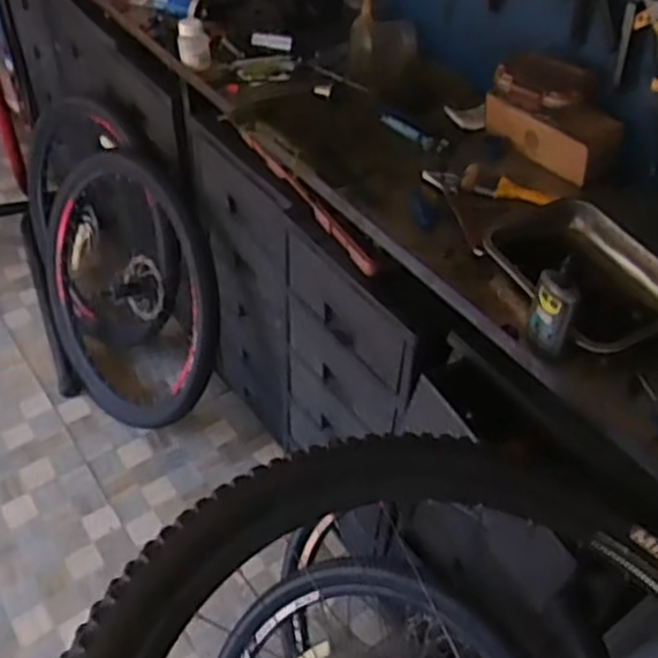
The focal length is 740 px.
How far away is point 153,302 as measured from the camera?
176.8 cm

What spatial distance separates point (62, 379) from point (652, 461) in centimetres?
154.8

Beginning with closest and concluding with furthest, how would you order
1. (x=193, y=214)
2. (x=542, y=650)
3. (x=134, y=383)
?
1. (x=542, y=650)
2. (x=193, y=214)
3. (x=134, y=383)

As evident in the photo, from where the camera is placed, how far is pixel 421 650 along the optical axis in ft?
3.924

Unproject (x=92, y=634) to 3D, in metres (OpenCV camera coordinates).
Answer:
(-0.197, 0.255, 0.640)

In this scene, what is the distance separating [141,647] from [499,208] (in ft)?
2.463

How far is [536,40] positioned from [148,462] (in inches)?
49.31

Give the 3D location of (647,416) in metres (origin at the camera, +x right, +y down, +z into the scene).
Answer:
(0.357, 0.098, 0.817)

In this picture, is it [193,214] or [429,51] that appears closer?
[429,51]

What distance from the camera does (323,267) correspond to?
1.199m

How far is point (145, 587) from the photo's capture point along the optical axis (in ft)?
2.219

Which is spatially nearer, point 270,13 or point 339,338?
point 339,338

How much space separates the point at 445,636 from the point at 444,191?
2.277 feet

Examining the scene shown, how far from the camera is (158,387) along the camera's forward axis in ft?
6.147

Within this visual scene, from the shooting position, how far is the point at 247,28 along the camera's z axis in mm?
1434

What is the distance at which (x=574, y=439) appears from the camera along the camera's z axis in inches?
34.44

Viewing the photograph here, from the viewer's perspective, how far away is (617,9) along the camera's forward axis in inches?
39.63

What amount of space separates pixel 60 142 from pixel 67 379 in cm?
84.9

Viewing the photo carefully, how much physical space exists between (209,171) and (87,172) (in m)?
0.436

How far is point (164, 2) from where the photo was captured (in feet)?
4.772

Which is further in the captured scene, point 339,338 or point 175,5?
point 175,5

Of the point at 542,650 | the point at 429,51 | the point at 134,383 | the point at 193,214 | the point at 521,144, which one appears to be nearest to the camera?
the point at 542,650

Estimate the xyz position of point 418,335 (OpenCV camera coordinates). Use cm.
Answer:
(13.3, 1.0, 108.9)
